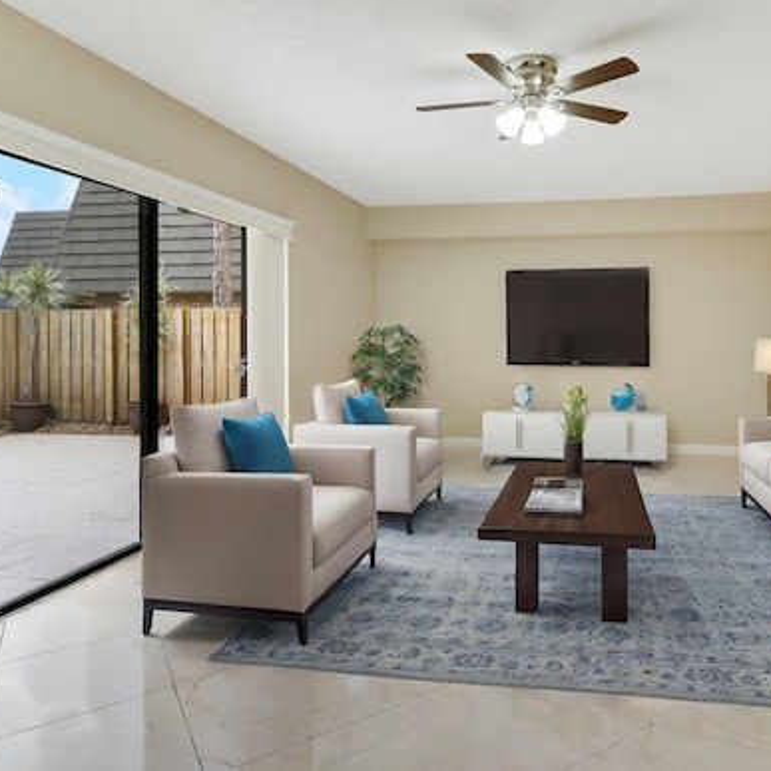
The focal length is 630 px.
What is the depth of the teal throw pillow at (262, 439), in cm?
296.6
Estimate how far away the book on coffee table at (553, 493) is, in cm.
313.6
